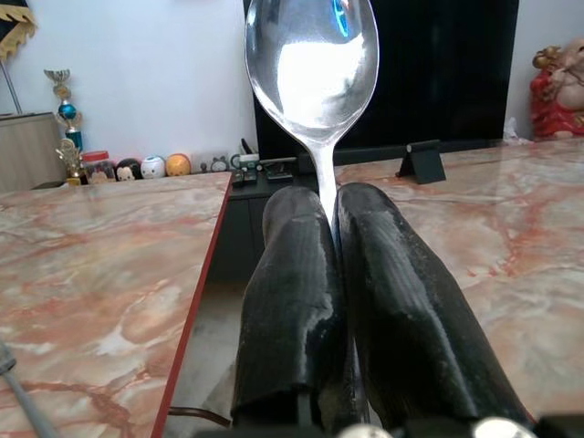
whats closer to the camera the spot at (326,101) or the spot at (112,307)

the spot at (326,101)

whats closer to the camera the spot at (173,228) or the spot at (486,296)

the spot at (486,296)

whats closer to the camera the spot at (343,103) or the spot at (81,391)

the spot at (343,103)

